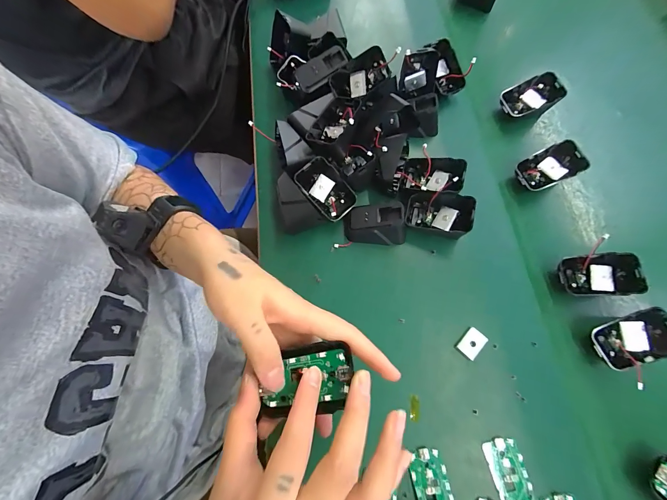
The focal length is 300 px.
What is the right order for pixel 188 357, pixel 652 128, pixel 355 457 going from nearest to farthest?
pixel 355 457
pixel 188 357
pixel 652 128

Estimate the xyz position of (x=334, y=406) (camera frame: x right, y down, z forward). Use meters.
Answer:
(0.001, 0.105, 0.199)

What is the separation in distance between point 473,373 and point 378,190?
0.741 ft

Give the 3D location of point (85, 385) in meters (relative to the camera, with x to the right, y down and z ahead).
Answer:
(-0.168, 0.092, 0.202)

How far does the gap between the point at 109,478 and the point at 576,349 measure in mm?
474

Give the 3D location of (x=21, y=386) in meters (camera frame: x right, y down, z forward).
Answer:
(-0.178, 0.078, 0.170)

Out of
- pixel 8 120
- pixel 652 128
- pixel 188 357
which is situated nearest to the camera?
pixel 8 120

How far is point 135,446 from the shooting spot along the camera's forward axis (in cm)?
28.0

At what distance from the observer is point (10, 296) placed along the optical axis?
156mm

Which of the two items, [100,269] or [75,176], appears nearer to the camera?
[100,269]

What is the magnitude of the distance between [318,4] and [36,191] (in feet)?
1.646

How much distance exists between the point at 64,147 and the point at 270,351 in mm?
224

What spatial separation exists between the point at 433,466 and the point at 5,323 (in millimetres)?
330

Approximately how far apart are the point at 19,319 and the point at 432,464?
0.328 m

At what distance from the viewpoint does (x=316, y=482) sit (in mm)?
159

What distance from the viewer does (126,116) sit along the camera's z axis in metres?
0.520

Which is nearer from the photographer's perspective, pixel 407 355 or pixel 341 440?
pixel 341 440

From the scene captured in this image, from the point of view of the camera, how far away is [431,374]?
0.993 ft

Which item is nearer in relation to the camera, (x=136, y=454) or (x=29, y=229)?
(x=29, y=229)

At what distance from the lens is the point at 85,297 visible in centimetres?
20.3

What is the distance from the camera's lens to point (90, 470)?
0.677 ft

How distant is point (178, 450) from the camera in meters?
0.318

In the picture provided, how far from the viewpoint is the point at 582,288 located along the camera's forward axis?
0.318 meters
